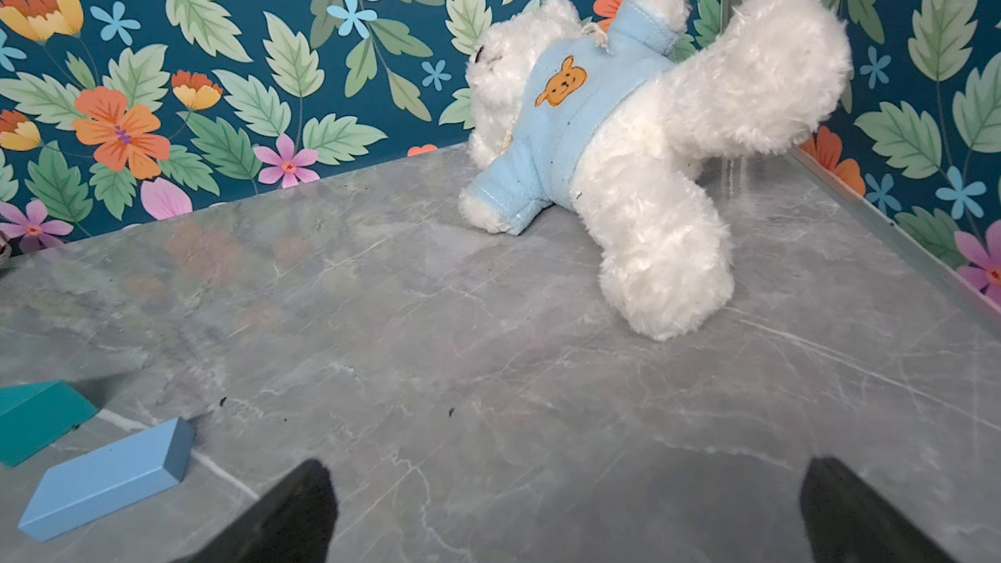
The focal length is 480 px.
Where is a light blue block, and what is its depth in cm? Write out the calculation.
Pixel: (132, 468)
Opposite edges: (94, 450), (119, 508)
Span in pixels = √((119 - 94)² + (508 - 450)²) = 63 px
True span ≈ 3.2 cm
Distance from the camera = focal length × true span / span in pixels = 480 × 3.2 / 63 = 24.4 cm
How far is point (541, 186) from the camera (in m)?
0.338
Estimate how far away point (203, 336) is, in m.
0.322
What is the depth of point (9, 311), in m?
0.385
